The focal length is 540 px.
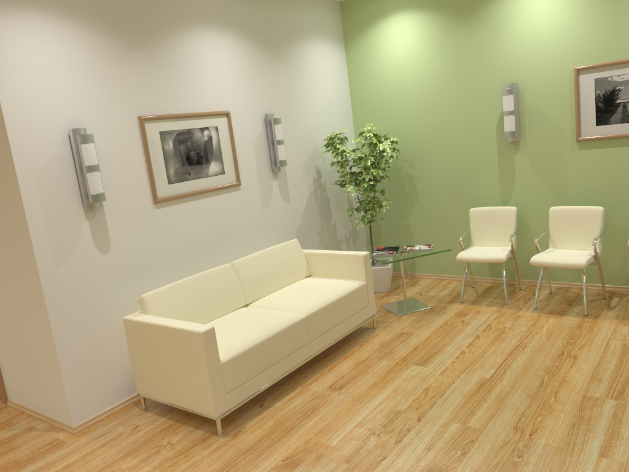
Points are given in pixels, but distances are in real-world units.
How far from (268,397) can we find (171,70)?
9.04ft

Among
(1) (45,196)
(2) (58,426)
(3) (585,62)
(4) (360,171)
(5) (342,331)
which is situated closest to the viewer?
(1) (45,196)

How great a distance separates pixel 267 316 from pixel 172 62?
7.34 ft

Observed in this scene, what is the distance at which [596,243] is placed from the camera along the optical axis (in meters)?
5.08

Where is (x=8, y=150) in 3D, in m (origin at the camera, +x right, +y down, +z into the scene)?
(-1.99, -0.56, 3.55)

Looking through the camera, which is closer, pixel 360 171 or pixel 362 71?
pixel 360 171

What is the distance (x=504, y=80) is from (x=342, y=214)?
2303 millimetres

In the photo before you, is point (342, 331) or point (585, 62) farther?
point (585, 62)

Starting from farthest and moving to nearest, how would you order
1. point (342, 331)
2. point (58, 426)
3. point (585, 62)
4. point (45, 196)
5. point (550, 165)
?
point (550, 165)
point (585, 62)
point (342, 331)
point (58, 426)
point (45, 196)

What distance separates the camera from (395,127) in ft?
21.0

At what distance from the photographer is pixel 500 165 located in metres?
5.76

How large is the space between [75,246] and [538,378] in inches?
134

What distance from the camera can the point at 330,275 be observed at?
5.25 m

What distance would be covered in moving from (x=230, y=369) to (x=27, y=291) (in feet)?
5.12

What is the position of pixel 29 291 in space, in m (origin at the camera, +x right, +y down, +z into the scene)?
(-2.00, 0.39, 3.83)

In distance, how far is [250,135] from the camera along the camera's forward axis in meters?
5.28

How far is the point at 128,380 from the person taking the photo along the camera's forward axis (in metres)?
4.24

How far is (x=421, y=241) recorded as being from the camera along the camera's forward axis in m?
5.77

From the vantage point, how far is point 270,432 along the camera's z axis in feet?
11.7

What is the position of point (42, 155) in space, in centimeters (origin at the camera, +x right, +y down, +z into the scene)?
(-184, -55, 369)

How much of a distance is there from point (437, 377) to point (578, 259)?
1816 mm

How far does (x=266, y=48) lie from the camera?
545 centimetres

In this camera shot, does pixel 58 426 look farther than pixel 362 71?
No
